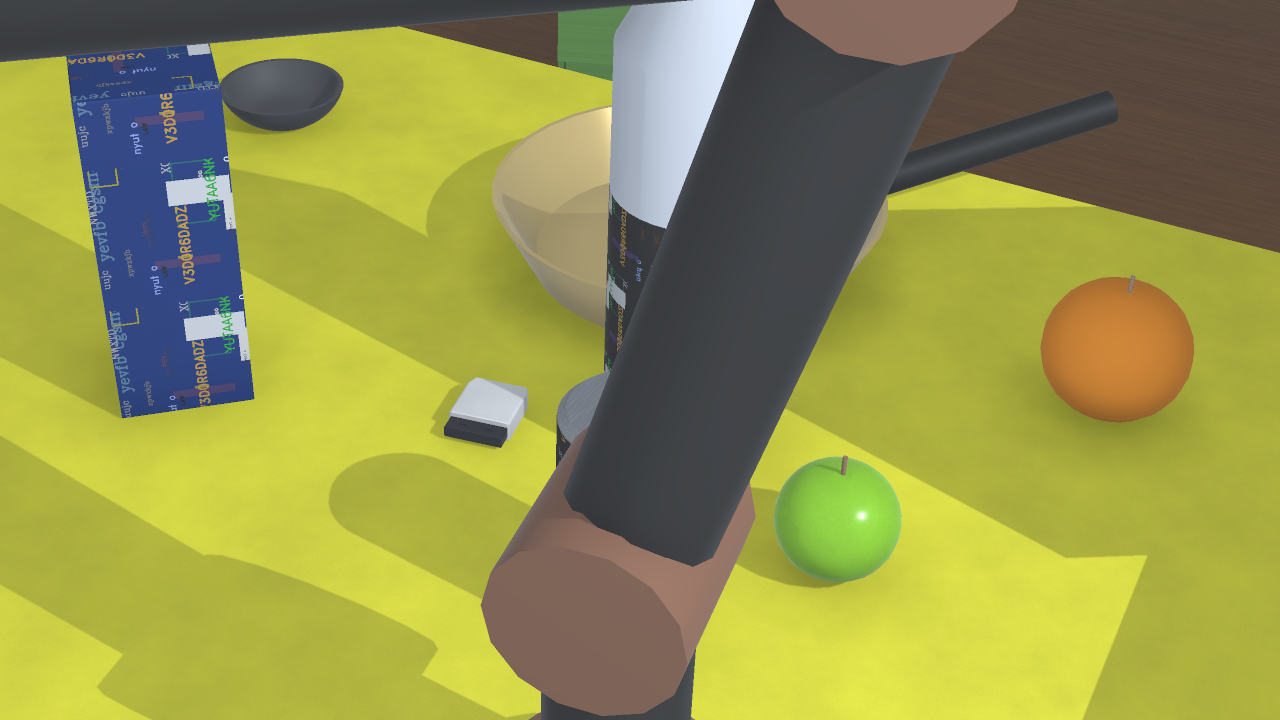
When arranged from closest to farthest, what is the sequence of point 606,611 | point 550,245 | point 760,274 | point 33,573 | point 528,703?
point 760,274, point 606,611, point 528,703, point 33,573, point 550,245

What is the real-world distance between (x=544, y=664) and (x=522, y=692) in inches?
7.00

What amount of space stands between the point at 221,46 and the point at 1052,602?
0.766 m

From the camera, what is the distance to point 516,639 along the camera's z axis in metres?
0.663

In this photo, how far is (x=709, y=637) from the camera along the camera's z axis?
0.870 meters

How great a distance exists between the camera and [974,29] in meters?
0.477

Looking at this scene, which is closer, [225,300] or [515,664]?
[515,664]

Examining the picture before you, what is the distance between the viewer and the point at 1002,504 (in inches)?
37.70

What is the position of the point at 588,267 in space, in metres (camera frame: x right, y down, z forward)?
(-0.031, -0.056, 1.120)

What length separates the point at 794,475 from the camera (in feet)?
2.937

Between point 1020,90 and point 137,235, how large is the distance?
2.674 meters

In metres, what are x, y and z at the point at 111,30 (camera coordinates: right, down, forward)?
(-0.158, -0.098, 0.550)

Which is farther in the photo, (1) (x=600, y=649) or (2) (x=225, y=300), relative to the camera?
(2) (x=225, y=300)

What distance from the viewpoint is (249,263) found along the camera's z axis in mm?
1118

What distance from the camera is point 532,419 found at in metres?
1.002

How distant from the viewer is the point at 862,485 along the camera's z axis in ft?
2.881

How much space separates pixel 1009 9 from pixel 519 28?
312.1cm
